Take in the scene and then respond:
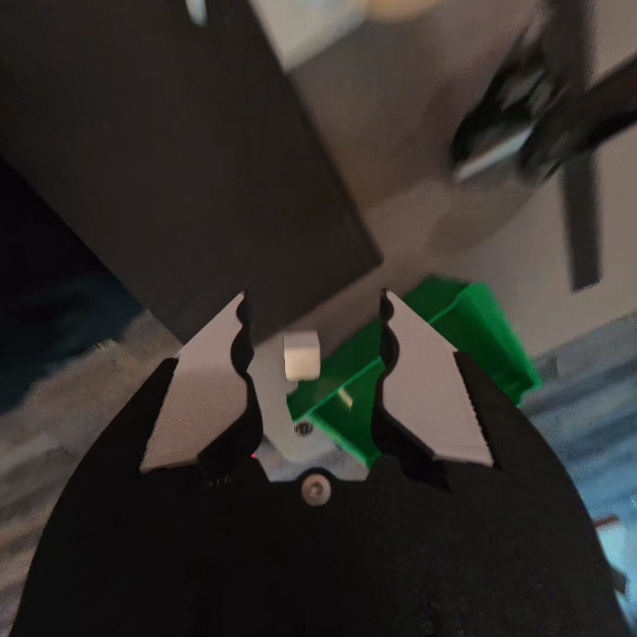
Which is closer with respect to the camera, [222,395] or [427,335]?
[222,395]

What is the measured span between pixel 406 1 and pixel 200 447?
0.753 feet

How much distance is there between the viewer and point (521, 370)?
378mm

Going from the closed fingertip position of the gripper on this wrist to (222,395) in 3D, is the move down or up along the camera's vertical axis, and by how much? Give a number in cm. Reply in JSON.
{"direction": "down", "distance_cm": 3.6}

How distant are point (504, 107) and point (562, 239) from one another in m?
0.240

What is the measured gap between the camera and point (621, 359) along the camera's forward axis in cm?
160.9

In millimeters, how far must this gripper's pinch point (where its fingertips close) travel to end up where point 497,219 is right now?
353

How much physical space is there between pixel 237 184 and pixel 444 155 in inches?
10.01

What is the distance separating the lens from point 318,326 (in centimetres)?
40.3

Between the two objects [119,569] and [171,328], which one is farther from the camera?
[171,328]

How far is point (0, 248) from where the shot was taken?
252mm

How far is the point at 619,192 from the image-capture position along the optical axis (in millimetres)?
376

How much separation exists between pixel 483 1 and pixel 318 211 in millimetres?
267

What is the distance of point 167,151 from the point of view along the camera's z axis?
0.283 m

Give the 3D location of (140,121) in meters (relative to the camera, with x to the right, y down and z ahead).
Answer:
(-0.180, -0.199, 0.270)

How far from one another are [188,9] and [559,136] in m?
0.347

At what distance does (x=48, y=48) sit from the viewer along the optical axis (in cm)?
24.2

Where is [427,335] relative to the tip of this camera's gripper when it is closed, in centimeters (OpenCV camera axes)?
(4.1, 2.0, -5.2)

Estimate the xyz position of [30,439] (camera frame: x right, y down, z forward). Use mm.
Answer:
(-1451, 611, 1346)

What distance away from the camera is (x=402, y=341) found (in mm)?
97

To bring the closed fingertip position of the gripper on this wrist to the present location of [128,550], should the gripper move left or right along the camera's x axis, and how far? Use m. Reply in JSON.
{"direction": "left", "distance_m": 0.031}

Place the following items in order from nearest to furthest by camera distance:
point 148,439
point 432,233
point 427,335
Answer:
point 148,439
point 427,335
point 432,233

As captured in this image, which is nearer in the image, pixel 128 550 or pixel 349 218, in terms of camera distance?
pixel 128 550

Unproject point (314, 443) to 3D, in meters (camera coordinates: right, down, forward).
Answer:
(-0.008, 0.234, 0.501)

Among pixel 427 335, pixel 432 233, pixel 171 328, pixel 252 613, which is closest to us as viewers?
pixel 252 613

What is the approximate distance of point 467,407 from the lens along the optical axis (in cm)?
7.3

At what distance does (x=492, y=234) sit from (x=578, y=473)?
277.5 centimetres
